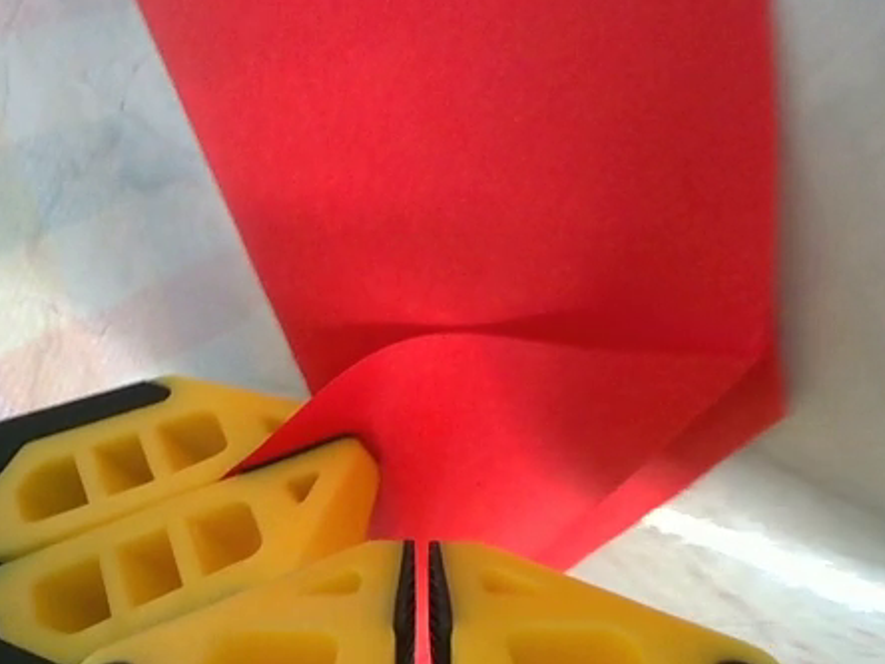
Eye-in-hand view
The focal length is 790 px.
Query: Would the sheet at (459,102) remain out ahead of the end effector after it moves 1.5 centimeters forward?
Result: Yes.
